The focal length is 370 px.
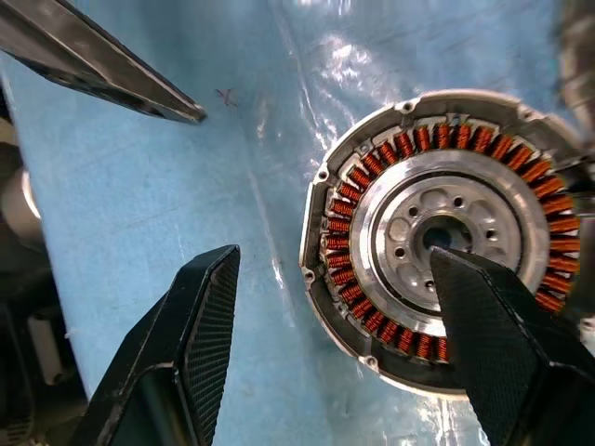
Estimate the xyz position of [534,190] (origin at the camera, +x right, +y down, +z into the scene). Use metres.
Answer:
(0.077, -0.011, 0.116)

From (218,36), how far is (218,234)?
0.089m

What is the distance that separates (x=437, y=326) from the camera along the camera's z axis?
123 mm

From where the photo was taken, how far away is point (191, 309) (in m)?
0.067

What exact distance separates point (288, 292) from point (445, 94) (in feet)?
0.320

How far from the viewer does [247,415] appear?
167 millimetres

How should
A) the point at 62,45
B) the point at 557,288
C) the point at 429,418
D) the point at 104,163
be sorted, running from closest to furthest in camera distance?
the point at 62,45
the point at 557,288
the point at 429,418
the point at 104,163

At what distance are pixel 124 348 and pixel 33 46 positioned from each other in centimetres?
7.3

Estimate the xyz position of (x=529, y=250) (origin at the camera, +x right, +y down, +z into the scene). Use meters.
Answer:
(0.074, 0.008, 0.115)

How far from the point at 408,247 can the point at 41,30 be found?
11.8 cm

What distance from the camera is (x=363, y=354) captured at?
12.6 centimetres

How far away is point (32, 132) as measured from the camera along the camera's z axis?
0.195 meters

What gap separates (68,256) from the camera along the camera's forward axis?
191 mm

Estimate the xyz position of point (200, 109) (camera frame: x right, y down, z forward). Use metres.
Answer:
(-0.024, -0.030, 0.095)

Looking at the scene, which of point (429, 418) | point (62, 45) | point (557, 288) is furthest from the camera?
point (429, 418)

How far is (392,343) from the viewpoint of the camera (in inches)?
5.06

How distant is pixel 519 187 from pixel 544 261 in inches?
0.96

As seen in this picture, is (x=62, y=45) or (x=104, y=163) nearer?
(x=62, y=45)

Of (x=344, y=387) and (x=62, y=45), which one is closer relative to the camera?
(x=62, y=45)

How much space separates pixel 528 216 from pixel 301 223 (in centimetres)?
8.2

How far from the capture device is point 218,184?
0.167 meters

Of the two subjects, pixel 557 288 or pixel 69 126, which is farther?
pixel 69 126

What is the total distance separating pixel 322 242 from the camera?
136 mm
